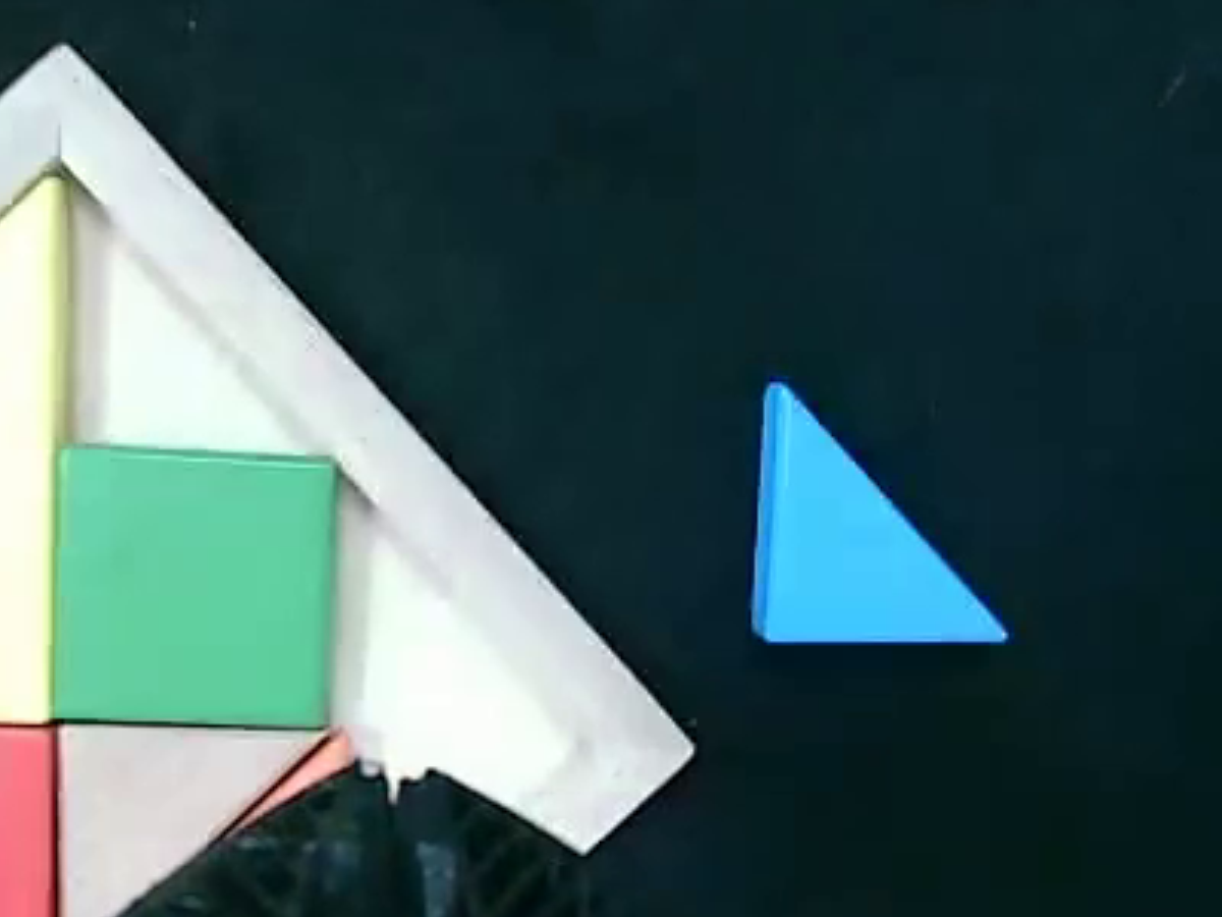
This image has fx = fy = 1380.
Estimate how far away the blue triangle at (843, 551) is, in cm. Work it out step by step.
True size: about 2.5 cm
Edges: (754, 632), (894, 505)
Size in pixels = sqrt((894 - 754)^2 + (632 - 505)^2) = 189 px
Depth = focal length * true size / size in pixels = 1380 * 2.5 / 189 = 18.3 cm
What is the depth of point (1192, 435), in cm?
19.6
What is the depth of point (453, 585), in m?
0.187
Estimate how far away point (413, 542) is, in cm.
18.5
